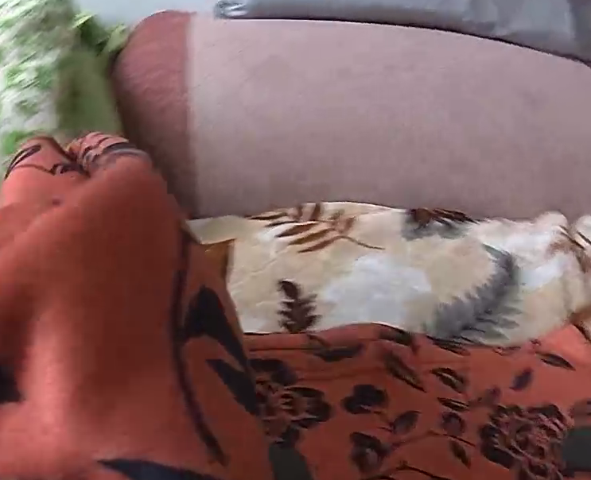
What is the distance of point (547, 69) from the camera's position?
2.015 feet

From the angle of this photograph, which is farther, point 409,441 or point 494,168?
point 494,168

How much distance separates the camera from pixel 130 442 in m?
0.059

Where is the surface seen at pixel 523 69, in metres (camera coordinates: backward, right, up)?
(-0.601, 0.329, 0.236)

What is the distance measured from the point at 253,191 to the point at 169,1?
0.393 m

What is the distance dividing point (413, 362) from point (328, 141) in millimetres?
300

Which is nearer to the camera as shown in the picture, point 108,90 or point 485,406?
point 485,406

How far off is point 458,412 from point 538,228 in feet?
1.153

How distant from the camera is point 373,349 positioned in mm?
300

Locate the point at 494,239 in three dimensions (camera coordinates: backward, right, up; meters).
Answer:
(-0.505, 0.220, 0.004)

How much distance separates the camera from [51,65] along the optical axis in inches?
15.99

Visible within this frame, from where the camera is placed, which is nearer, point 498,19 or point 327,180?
point 327,180

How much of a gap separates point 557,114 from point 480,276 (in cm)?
32.4

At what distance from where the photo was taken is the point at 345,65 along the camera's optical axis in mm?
543

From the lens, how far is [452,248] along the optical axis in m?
0.477

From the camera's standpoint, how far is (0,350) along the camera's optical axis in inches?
2.24

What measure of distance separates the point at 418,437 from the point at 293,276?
0.195 meters

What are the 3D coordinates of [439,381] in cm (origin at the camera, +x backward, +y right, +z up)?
(-29.4, 9.5, -8.6)

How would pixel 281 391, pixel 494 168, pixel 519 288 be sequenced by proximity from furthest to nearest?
pixel 494 168 > pixel 519 288 > pixel 281 391

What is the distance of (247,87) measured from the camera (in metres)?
0.519

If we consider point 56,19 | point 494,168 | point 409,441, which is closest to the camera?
point 409,441

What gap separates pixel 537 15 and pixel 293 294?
0.598 m

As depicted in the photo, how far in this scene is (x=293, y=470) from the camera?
0.302ft
